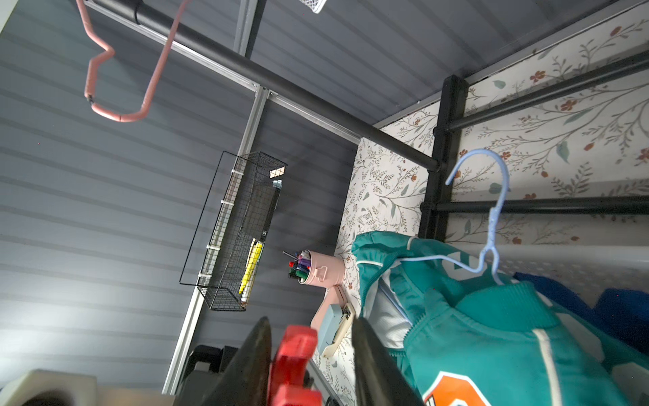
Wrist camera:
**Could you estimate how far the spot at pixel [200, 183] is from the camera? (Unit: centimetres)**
65.4 cm

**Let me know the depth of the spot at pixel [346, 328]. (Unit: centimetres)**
59.4 cm

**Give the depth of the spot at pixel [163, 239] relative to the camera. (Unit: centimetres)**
61.4 cm

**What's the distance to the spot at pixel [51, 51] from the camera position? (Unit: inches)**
20.9 in

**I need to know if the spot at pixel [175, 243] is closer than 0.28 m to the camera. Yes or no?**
No

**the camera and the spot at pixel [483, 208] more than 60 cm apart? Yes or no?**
No

